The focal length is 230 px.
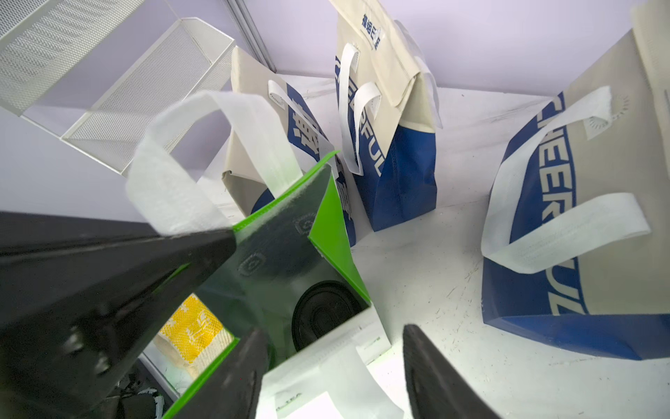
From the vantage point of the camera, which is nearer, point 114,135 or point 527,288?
point 527,288

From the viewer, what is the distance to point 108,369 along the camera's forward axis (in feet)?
0.305

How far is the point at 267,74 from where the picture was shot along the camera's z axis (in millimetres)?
317

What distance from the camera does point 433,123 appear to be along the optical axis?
229 mm

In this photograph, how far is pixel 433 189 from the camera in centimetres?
34.1

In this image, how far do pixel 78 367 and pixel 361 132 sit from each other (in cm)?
29.2

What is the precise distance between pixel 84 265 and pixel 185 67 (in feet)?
1.967

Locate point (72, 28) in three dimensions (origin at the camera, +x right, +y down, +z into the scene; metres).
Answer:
(-0.358, -0.226, 0.322)

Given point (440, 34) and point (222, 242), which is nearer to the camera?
point (222, 242)

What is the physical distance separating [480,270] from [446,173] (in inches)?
6.38

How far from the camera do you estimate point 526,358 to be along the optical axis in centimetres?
29.0

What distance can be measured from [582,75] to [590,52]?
0.282m

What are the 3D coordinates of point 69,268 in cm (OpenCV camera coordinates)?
(-8.3, 1.9, 7.5)

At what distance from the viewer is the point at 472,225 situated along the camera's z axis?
37.3cm

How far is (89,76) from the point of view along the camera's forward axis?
1.383 feet

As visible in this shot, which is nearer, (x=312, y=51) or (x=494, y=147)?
(x=494, y=147)

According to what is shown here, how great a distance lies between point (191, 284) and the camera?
4.45 inches

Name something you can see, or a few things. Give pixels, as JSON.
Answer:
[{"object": "raised white handle", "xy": [173, 174]}, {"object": "black round lid", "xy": [323, 319]}]
